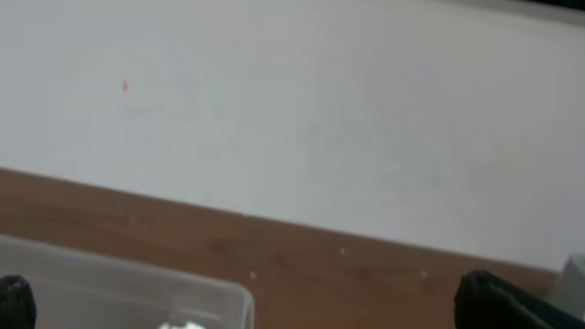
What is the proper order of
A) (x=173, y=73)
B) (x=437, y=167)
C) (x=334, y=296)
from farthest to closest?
(x=437, y=167) > (x=173, y=73) > (x=334, y=296)

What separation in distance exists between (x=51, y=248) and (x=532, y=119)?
62.9cm

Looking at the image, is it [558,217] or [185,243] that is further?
[558,217]

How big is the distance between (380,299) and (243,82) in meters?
0.335

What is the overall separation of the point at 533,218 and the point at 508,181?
3.00 inches

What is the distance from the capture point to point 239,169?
0.666m

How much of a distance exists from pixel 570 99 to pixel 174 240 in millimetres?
575

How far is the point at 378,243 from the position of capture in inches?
27.72

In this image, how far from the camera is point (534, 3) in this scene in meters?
0.633

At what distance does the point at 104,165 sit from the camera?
656mm

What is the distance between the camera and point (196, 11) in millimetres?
582

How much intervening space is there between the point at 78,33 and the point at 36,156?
20.7 centimetres

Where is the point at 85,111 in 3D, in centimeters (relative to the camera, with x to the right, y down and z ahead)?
(-30.5, -7.7, 62.5)

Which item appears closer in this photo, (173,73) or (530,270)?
(173,73)

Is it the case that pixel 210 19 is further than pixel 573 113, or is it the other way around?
pixel 573 113

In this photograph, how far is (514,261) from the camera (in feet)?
2.426

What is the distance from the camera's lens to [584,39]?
62.1 cm

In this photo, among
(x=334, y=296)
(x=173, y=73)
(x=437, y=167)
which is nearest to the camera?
(x=334, y=296)

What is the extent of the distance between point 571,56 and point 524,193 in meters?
0.203

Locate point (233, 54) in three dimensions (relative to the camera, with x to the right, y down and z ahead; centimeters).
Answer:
(-8.2, -15.3, 60.5)

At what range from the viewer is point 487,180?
0.687 m

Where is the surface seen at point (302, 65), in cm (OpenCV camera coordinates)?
(1.2, -13.8, 61.5)

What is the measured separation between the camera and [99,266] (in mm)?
367
